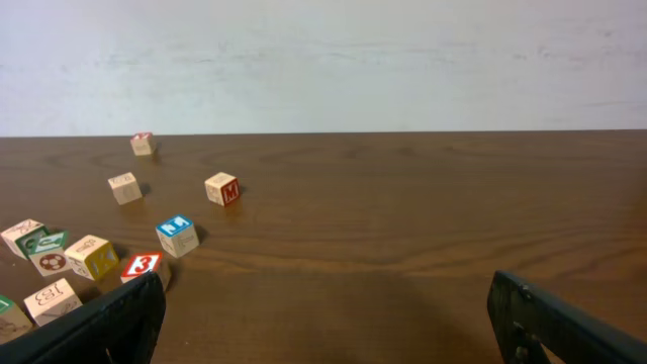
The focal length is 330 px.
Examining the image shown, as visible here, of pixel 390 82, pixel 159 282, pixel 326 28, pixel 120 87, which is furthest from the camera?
pixel 120 87

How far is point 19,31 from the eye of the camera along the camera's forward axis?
55.6 centimetres

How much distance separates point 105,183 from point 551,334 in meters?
0.558

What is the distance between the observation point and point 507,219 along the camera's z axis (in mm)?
375

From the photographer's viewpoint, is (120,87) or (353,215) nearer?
(353,215)

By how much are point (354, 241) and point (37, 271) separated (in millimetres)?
333

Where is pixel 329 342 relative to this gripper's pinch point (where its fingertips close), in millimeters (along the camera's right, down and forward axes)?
(7, 93, 164)

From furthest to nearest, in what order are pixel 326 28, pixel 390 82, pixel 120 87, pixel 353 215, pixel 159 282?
pixel 120 87, pixel 390 82, pixel 326 28, pixel 353 215, pixel 159 282

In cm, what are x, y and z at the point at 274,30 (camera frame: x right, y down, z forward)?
(-7.2, -23.5, 51.4)

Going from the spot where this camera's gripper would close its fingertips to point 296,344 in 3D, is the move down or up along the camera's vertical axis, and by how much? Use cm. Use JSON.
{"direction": "down", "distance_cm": 9.5}

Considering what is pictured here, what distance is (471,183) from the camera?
0.443m

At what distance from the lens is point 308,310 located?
284 millimetres

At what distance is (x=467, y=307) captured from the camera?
0.279 meters

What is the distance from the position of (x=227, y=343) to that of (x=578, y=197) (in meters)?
0.435

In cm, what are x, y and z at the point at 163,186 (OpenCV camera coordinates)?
(-22.6, 0.9, 47.0)

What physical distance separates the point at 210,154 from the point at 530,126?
0.556 meters

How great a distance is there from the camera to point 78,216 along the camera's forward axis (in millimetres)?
417

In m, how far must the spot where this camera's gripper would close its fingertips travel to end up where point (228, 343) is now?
0.206

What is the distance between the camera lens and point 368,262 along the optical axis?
0.329 meters

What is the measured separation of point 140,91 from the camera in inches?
23.17

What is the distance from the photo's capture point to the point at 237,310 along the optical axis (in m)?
0.288

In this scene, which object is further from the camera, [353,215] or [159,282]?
[353,215]

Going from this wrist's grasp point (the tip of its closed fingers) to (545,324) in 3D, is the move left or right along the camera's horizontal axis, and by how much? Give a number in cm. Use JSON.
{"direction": "right", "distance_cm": 5.0}

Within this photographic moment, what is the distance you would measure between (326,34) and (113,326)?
0.513 metres

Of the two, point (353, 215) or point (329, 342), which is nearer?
point (329, 342)

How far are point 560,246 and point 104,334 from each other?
0.398 metres

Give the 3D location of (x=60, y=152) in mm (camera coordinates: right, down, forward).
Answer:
(-472, -51, 589)
